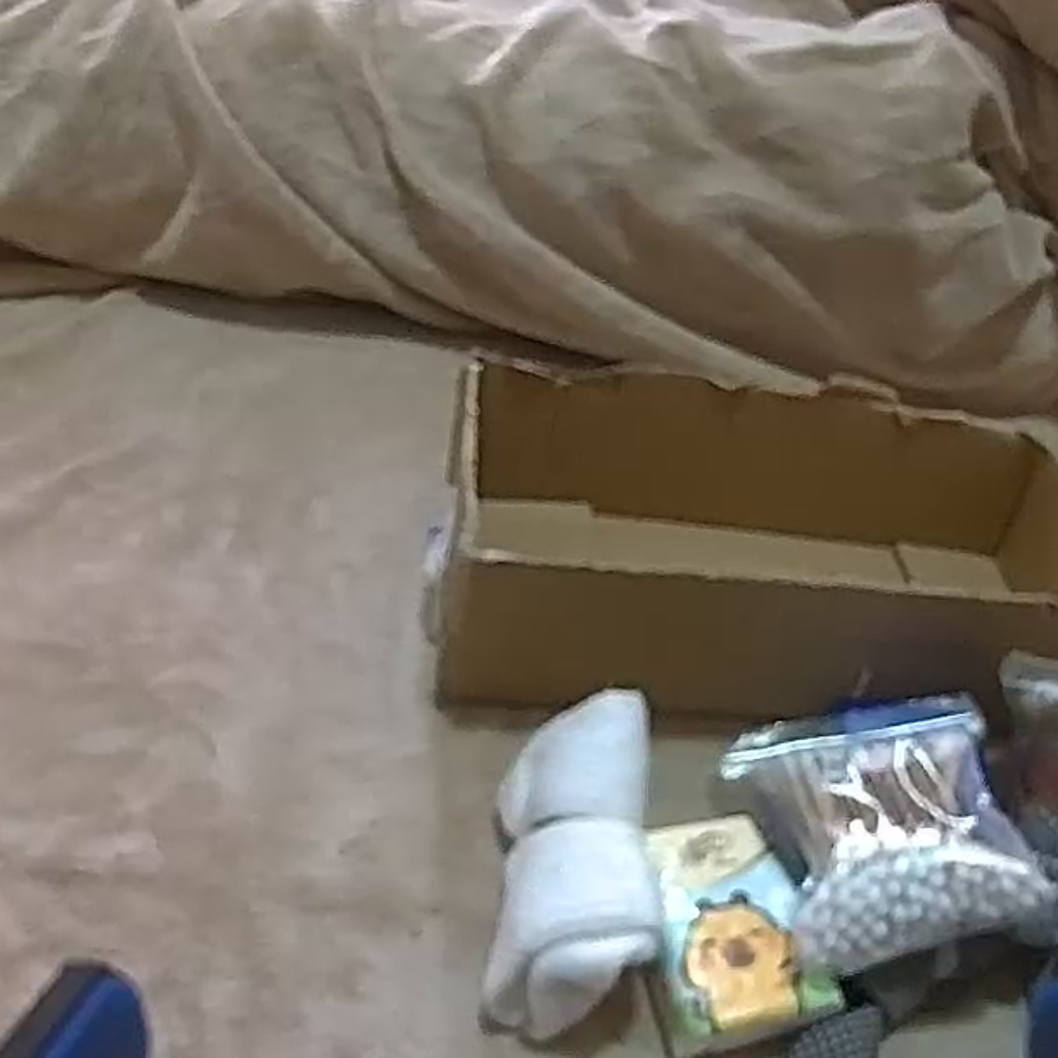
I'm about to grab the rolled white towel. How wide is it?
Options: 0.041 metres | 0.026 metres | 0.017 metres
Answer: 0.041 metres
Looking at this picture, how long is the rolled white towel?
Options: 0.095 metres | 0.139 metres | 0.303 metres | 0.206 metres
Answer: 0.095 metres
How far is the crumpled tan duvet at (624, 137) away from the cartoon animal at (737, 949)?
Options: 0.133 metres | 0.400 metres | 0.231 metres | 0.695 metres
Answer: 0.400 metres
